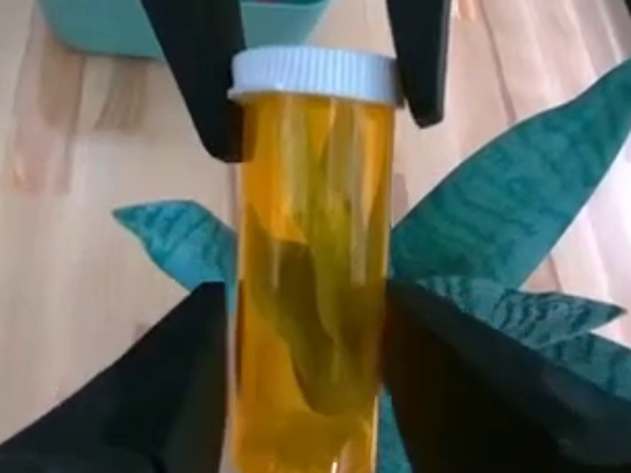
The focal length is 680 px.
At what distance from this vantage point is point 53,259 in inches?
15.19

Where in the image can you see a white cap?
(315,78)

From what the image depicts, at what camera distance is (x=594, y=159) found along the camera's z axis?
0.255 meters

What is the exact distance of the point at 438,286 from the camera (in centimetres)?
26.2

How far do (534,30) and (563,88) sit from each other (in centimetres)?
5.9

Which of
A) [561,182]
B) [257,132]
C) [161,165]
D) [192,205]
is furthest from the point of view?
[161,165]

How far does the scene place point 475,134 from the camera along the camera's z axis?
50.0 centimetres

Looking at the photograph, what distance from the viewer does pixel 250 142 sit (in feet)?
0.319

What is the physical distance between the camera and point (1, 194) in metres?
0.394

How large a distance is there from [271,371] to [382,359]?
0.018 meters

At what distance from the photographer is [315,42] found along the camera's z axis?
502 mm

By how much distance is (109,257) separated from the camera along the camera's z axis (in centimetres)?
39.5

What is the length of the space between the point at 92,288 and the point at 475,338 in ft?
1.095

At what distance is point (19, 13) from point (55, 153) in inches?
4.70

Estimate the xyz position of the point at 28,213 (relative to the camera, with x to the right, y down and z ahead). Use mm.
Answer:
(-172, -13, 394)

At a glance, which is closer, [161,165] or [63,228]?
[63,228]

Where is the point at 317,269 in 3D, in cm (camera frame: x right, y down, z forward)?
(0.0, 0.5, 9.5)

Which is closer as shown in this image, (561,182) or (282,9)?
(561,182)
